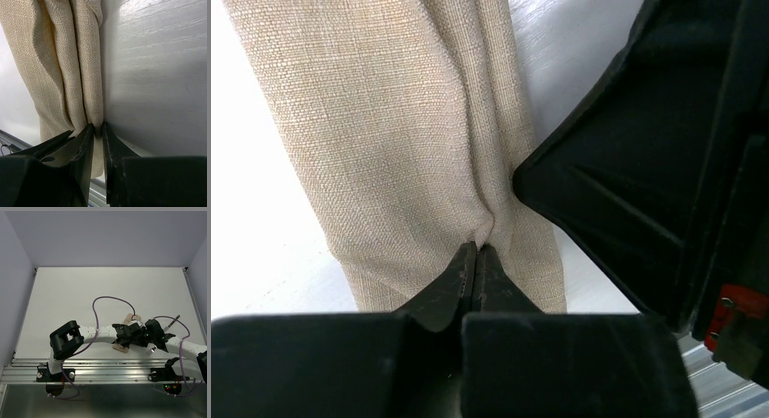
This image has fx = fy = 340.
side-to-side offset of the narrow layered strip at pixel (384,131) from fingertips
Answer:
Left by 0.035m
Advance the TCP 0.05m along its approach direction: would it remain short of the narrow layered strip at pixel (384,131)? Reply YES or NO.
Answer:
NO
